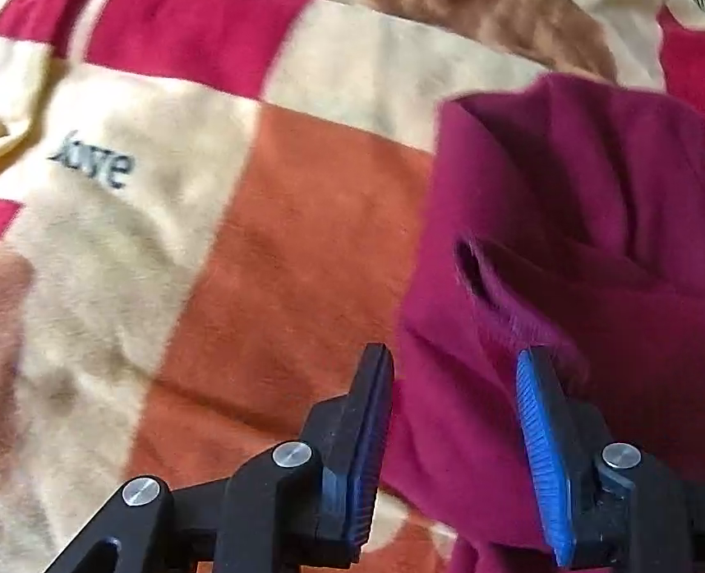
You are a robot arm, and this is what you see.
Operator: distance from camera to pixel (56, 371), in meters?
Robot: 0.175 meters.
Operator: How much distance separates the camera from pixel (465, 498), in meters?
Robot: 0.157 meters.
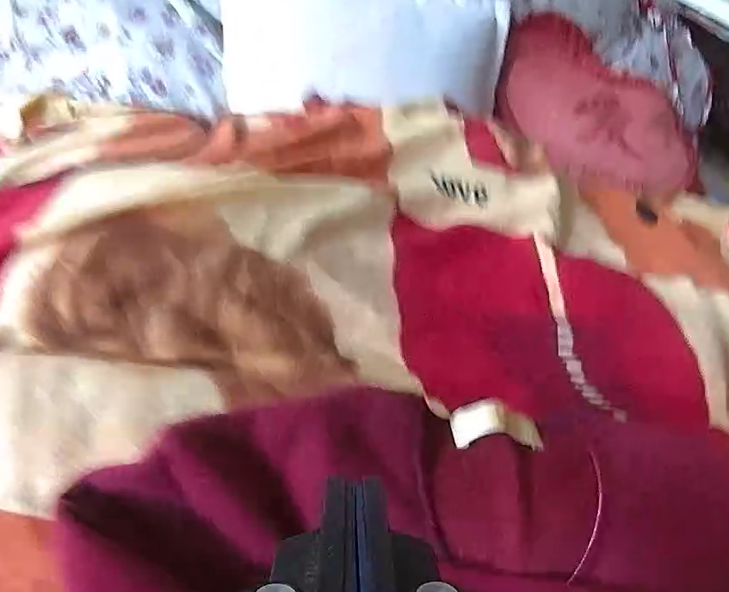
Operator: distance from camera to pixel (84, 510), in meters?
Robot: 0.156 meters.
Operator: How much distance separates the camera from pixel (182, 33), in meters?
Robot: 0.639 meters.
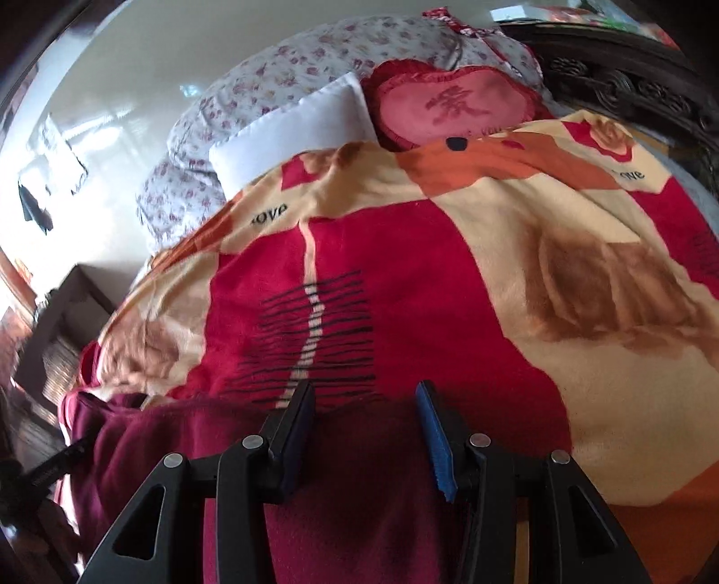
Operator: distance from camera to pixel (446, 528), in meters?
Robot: 0.077 meters.
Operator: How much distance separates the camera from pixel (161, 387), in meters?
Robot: 0.200 meters.
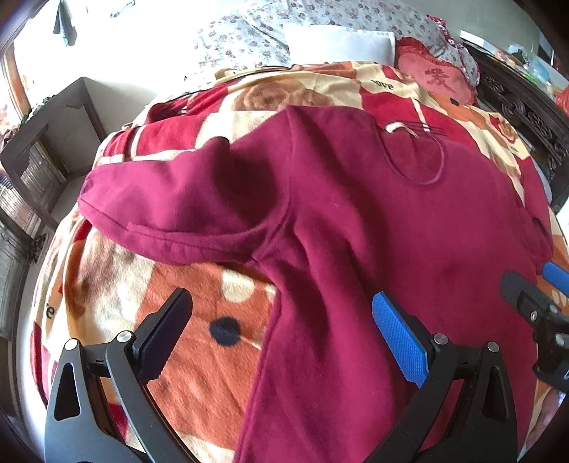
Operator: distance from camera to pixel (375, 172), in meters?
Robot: 0.215 meters.
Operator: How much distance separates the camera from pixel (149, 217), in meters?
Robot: 0.201 meters.
